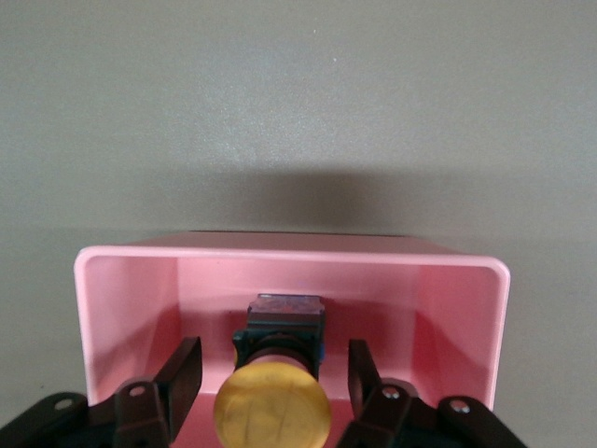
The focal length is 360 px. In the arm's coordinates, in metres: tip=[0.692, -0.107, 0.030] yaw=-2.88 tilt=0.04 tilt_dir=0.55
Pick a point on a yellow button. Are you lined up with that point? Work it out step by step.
Yellow button: pixel (271, 408)
Going straight down, the gripper lands at: (277, 356)
Gap right in the picture ~ 0.003 m
Gap up in the picture ~ 0.008 m, ignoring height (the point only appears below the landing spot because of the viewpoint)
Picture right, in the arm's axes = (cos(yaw), sin(yaw)) = (cos(-2.88), sin(-2.88)) = (-0.966, -0.259)
Picture up, in the arm's axes = (-sin(yaw), cos(yaw)) = (0.259, -0.966)
Move = gap right * picture right + gap up * picture up = 0.003 * (-0.966, -0.259) + 0.008 * (0.259, -0.966) = (-0.001, -0.009) m
New position = tip + move = (0.692, -0.107) + (-0.001, -0.009) = (0.691, -0.116) m
Length of the move = sqrt((-0.001)**2 + (-0.009)**2) = 0.009 m
Lined up (within 0.02 m)? 0.009 < 0.02, so yes
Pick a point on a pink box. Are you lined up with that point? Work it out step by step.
Pink box: pixel (288, 258)
Going straight down, the gripper lands at: (277, 356)
Gap right in the picture ~ 0.008 m
Gap up in the picture ~ 0.055 m
Picture right, in the arm's axes = (cos(yaw), sin(yaw)) = (cos(-2.88), sin(-2.88)) = (-0.966, -0.259)
Picture up, in the arm's axes = (-sin(yaw), cos(yaw)) = (0.259, -0.966)
Move = gap right * picture right + gap up * picture up = 0.008 * (-0.966, -0.259) + 0.055 * (0.259, -0.966) = (0.007, -0.055) m
New position = tip + move = (0.692, -0.107) + (0.007, -0.055) = (0.699, -0.162) m
Length of the move = sqrt(0.007**2 + (-0.055)**2) = 0.055 m
Lined up (within 0.02 m)? 0.055 >= 0.02, so no
